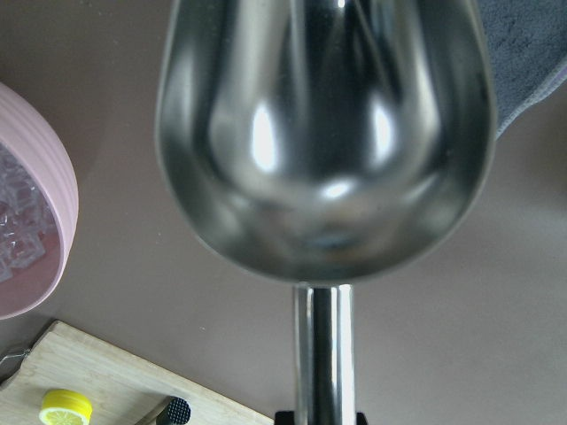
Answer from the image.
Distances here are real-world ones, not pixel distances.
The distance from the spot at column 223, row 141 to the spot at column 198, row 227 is 2.8 cm.
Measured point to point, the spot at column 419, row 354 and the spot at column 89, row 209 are 39.3 cm apart.
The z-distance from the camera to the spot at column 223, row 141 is 12.8 cm.
